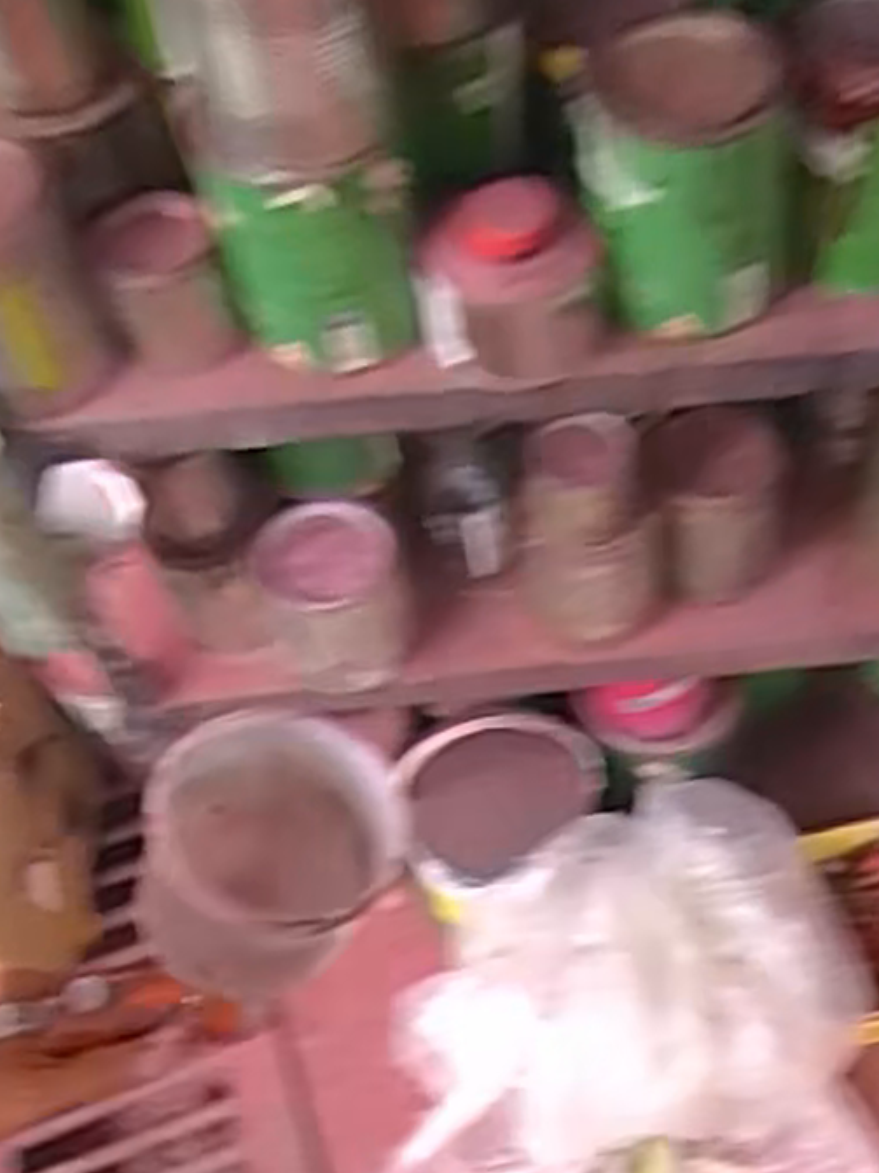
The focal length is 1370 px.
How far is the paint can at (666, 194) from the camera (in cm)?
74.0
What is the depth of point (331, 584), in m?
0.938
